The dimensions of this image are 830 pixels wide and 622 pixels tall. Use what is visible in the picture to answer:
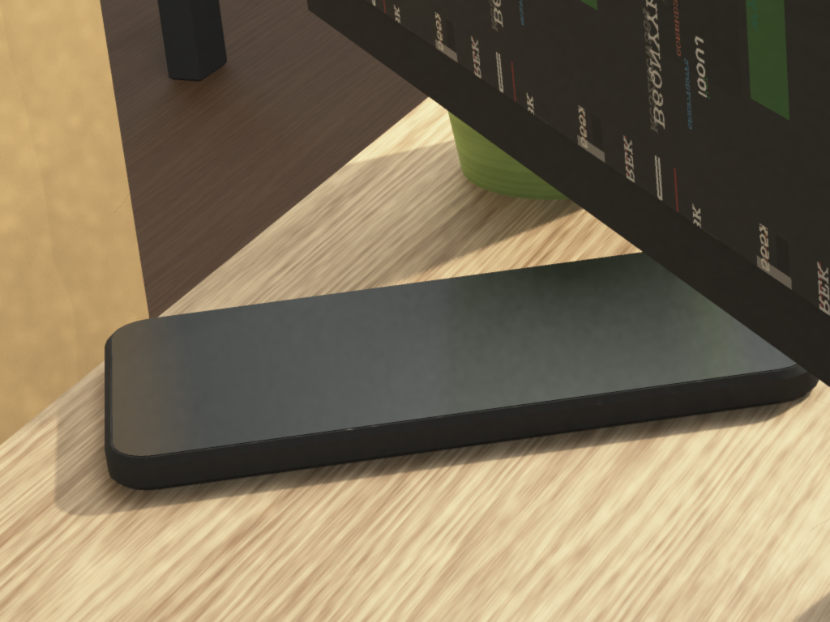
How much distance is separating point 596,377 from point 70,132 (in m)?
0.46

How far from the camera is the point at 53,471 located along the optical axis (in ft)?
1.97

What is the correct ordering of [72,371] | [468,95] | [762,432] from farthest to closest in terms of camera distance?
[72,371] → [762,432] → [468,95]

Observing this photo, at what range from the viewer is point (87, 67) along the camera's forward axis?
1022mm

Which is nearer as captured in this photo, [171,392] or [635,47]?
[635,47]

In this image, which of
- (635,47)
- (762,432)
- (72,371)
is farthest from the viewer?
(72,371)

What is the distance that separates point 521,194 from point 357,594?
0.668 feet

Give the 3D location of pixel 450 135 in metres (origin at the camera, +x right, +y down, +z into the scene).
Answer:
(0.010, -0.050, 0.767)

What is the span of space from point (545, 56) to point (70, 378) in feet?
2.11

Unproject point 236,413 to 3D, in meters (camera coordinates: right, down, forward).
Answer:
(-0.040, 0.023, 0.600)

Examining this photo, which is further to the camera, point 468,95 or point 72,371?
point 72,371

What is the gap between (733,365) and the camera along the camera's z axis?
59.6 centimetres

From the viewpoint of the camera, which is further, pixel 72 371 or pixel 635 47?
pixel 72 371

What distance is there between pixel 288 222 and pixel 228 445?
14.4cm

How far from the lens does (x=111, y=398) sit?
2.013 ft

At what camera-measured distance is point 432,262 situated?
68.6cm

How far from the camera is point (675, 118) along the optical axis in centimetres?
37.2

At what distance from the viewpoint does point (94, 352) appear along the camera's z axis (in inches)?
41.16

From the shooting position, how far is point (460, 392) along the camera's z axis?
598 mm

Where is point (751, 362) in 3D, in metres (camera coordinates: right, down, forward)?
(0.074, 0.011, 0.597)

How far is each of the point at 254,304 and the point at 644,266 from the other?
0.09m

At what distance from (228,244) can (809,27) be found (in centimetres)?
281.5

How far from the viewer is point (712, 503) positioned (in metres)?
0.56
